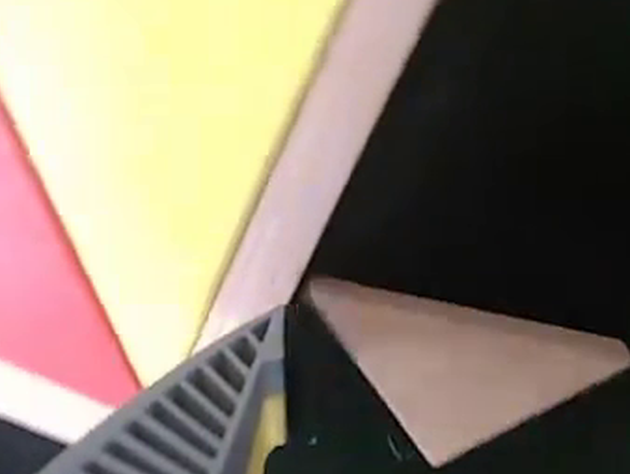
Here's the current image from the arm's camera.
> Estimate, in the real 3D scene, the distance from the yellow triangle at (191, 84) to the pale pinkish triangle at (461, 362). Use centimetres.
They're about 6.1 centimetres apart.
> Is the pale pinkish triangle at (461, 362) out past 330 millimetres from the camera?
No
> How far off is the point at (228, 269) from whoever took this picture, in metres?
Roughly 0.134 metres.
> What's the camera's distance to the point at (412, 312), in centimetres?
About 13.4 centimetres.
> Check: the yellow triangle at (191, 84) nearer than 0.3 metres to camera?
Yes
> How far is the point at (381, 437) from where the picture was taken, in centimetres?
Around 14.3 centimetres.
